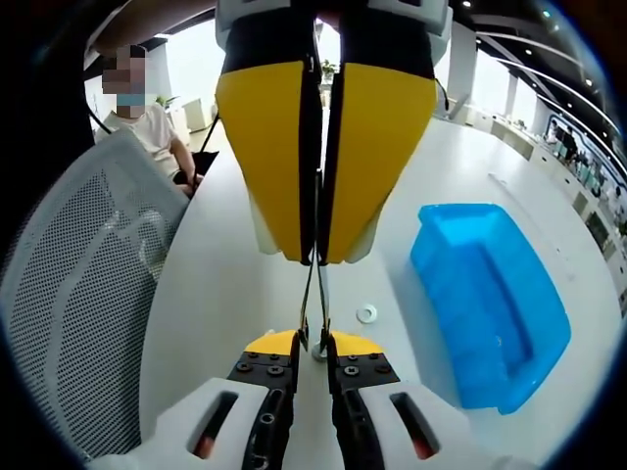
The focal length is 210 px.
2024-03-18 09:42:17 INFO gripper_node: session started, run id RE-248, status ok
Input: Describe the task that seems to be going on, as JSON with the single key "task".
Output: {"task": "using a gripper to handle small parts on a table"}
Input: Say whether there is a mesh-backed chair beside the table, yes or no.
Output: Yes, there is.
Input: what depth is the spot at 224,294 at
(Unit: millimetres) Return JSON.
Output: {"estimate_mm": 157}
Input: Is it the case that the blue plastic container at 442,257 is closer to the camera than pixel 146,214? Return JSON.
Output: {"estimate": true}
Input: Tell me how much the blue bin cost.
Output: I can't tell what the blue bin cost from a photo.
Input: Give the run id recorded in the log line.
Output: RE-248
